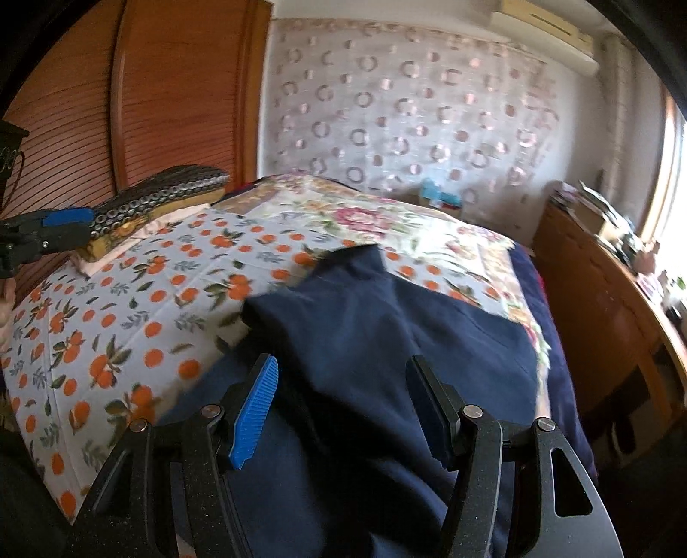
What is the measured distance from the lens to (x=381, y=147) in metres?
1.818

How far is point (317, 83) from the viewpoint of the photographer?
64.18 inches

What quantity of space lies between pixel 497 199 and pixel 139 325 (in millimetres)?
2185

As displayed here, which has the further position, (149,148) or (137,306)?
(149,148)

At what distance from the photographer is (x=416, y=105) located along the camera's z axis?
1536 millimetres

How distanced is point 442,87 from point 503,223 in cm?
114.9

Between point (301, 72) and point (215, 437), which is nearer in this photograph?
point (215, 437)

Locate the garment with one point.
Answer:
(387, 326)

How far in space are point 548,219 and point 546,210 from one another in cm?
8.0

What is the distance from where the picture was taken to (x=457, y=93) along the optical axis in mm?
1372

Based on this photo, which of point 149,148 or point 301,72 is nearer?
point 149,148

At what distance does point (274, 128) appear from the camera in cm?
197.2

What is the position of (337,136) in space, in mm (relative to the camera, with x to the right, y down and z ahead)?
(-28, -1255, 1870)

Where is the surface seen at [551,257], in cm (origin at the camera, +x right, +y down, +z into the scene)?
(151.0, -26.2, 147.7)

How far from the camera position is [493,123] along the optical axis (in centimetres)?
140.0

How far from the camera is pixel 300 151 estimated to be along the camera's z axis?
6.708 ft

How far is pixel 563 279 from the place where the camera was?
1.281m

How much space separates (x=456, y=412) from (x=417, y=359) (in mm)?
32
